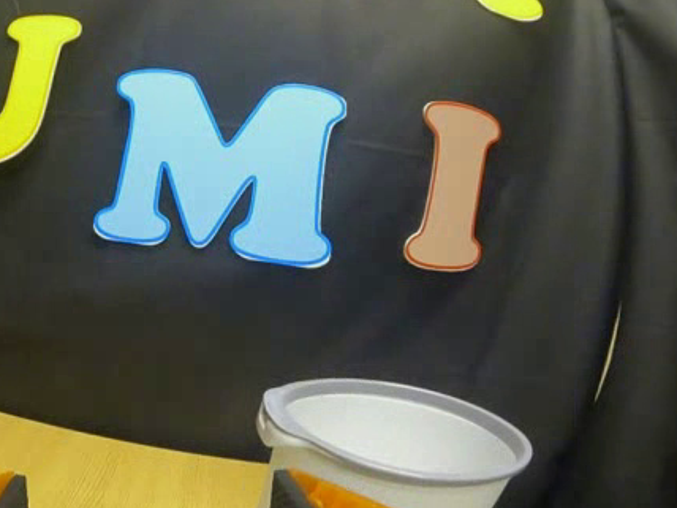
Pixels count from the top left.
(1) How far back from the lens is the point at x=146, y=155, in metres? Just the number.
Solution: 0.684
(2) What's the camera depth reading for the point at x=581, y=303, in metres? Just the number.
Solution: 0.828
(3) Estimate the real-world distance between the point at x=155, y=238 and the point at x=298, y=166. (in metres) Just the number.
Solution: 0.237
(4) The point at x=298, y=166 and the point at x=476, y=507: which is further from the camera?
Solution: point at x=298, y=166
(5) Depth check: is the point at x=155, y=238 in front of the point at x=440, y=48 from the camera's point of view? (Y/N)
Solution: Y
